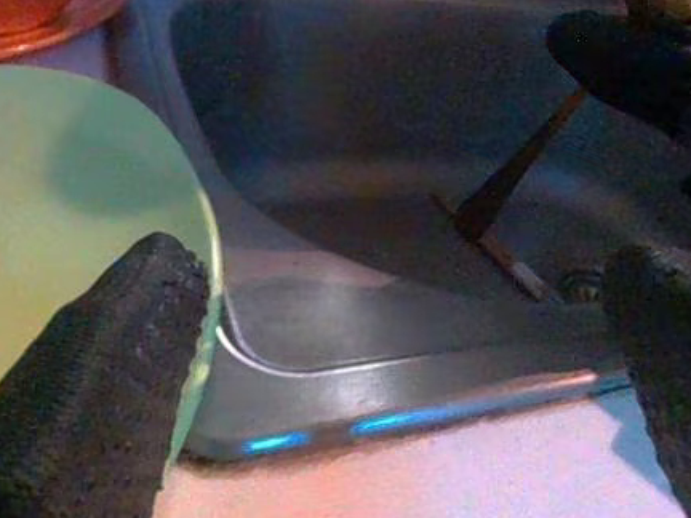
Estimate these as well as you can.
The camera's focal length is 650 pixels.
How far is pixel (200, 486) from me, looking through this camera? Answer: around 0.139m
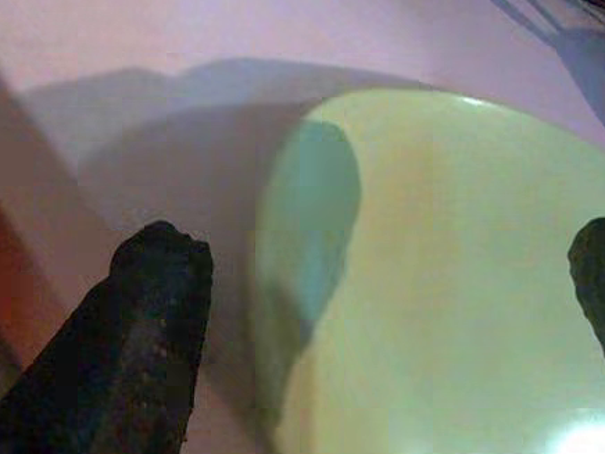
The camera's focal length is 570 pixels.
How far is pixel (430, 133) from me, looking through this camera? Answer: around 0.162m
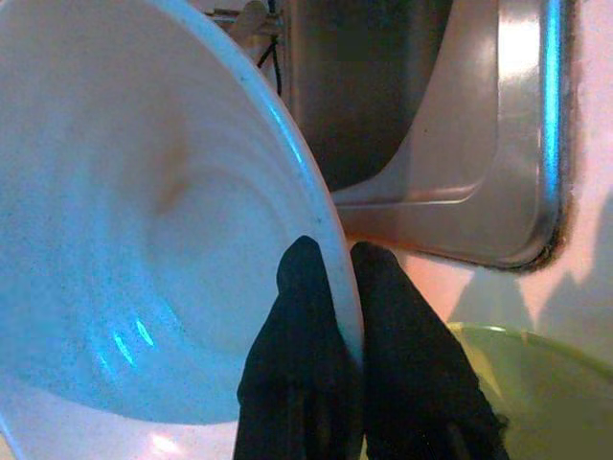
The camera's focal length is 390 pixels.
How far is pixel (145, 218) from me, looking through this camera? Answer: around 0.146m
